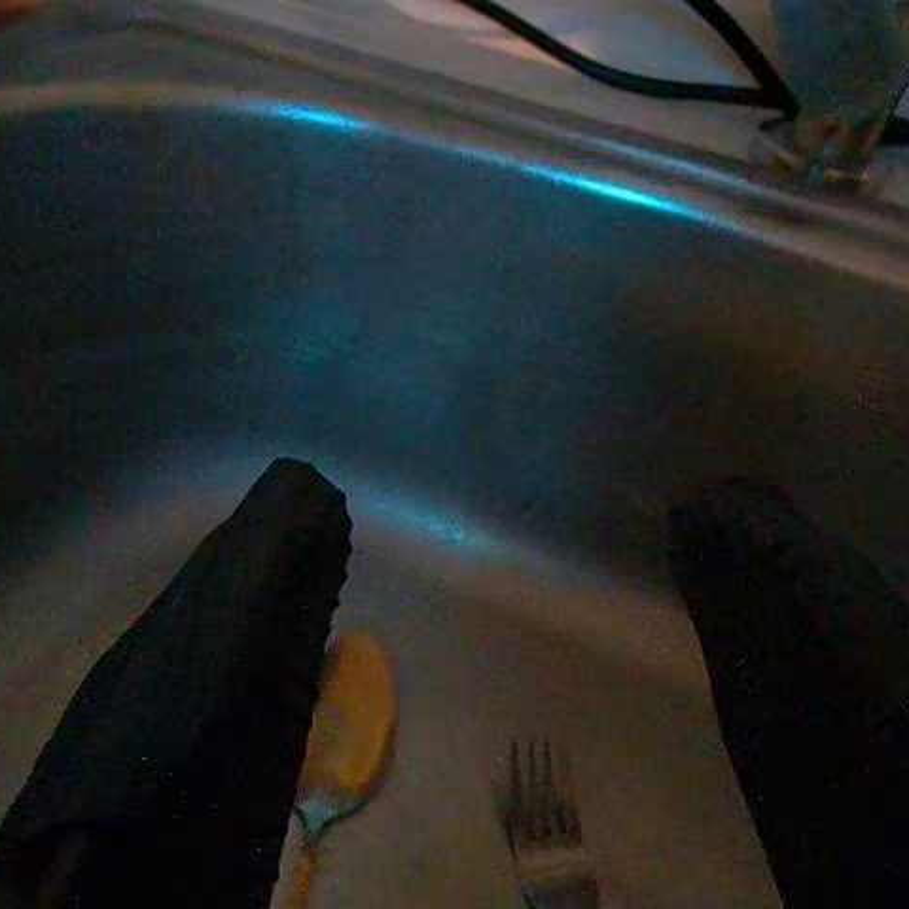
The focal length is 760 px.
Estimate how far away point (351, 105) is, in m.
0.254
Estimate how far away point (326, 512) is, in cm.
9.3
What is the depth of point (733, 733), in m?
0.084
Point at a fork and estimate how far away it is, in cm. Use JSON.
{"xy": [555, 870], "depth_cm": 25.5}
